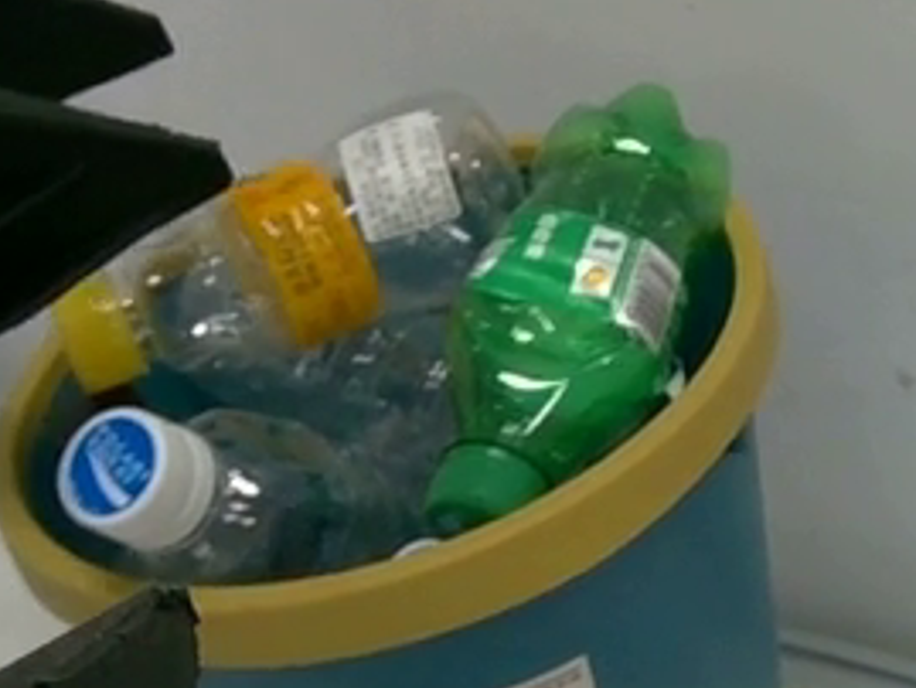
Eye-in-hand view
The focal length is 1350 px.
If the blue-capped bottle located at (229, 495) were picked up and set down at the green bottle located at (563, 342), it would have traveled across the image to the right.
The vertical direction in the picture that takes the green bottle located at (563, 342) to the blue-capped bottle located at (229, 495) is down.
